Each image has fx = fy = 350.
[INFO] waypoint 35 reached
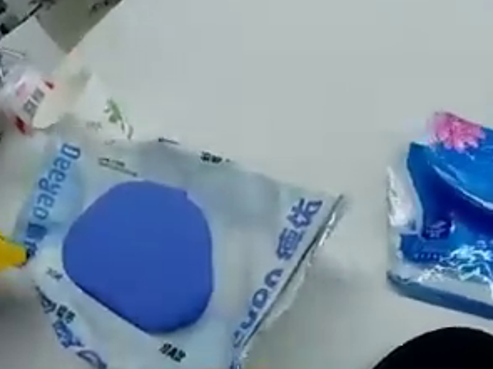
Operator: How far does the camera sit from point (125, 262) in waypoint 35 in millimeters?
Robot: 177 millimeters
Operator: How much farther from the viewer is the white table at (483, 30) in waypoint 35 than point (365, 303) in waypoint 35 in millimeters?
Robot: 74 millimeters
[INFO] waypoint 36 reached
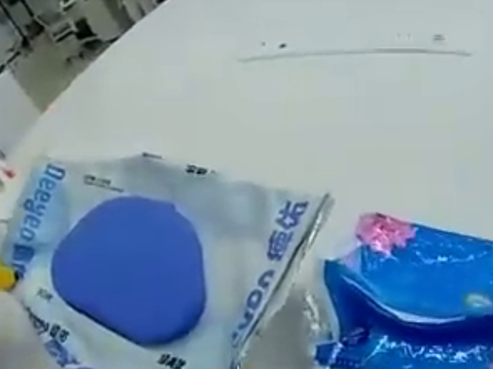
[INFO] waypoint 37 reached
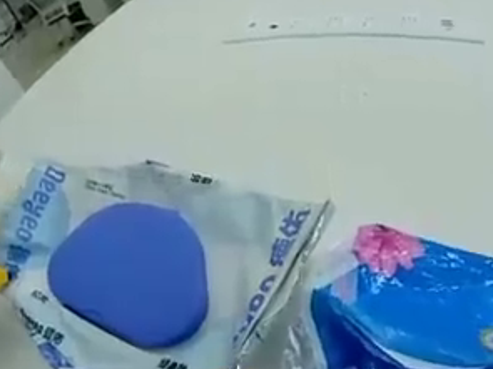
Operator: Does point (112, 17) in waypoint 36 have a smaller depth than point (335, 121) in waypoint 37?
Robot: no
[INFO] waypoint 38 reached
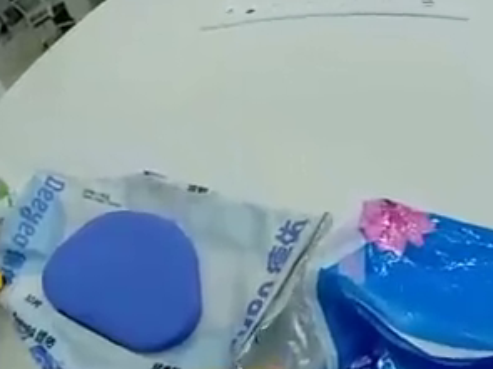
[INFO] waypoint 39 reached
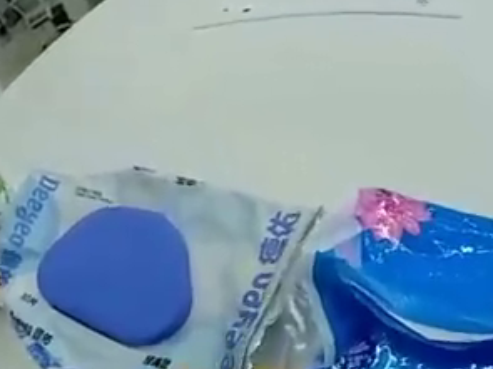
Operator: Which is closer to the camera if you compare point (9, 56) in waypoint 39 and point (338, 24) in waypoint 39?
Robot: point (338, 24) in waypoint 39
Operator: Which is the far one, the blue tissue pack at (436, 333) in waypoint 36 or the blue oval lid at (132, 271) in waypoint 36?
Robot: the blue oval lid
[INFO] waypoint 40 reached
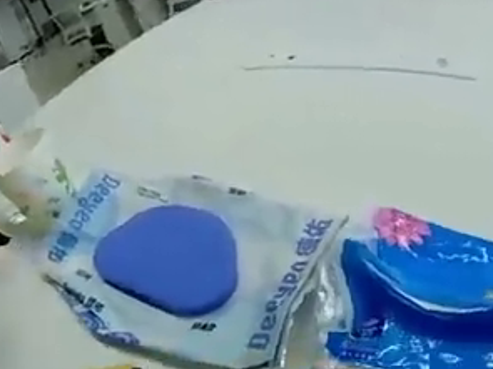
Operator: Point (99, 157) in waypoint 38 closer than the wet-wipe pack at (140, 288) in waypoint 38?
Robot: no
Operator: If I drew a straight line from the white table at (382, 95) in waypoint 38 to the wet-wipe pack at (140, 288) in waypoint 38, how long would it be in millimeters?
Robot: 189 millimeters
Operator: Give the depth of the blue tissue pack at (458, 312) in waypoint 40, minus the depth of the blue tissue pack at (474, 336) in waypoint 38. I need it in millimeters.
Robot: 34 millimeters
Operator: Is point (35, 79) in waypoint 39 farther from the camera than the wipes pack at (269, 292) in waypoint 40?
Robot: yes
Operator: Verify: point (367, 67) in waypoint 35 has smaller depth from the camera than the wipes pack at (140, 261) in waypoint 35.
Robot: no
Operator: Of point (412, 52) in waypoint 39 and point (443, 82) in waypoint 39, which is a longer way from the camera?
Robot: point (412, 52) in waypoint 39
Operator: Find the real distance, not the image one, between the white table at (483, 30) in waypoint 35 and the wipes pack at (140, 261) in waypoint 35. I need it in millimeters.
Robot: 320 millimeters
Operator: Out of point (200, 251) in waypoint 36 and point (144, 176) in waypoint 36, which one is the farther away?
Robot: point (144, 176) in waypoint 36
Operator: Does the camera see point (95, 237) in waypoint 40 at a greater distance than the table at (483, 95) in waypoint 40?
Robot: no
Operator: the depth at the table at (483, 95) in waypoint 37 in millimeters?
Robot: 223 millimeters
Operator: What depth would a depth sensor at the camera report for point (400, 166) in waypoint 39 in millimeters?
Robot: 177 millimeters
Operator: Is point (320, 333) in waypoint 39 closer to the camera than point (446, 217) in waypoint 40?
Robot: yes
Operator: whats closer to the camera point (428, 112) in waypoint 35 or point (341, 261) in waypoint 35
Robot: point (341, 261) in waypoint 35
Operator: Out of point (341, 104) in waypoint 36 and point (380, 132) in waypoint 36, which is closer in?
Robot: point (380, 132) in waypoint 36
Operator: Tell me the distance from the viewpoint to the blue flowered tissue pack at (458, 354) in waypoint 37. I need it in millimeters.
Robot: 103 millimeters
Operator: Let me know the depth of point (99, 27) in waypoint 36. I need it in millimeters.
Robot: 3664 millimeters
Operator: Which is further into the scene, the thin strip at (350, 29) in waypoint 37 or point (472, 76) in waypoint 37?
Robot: the thin strip at (350, 29) in waypoint 37
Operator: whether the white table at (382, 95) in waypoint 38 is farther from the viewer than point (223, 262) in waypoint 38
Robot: yes
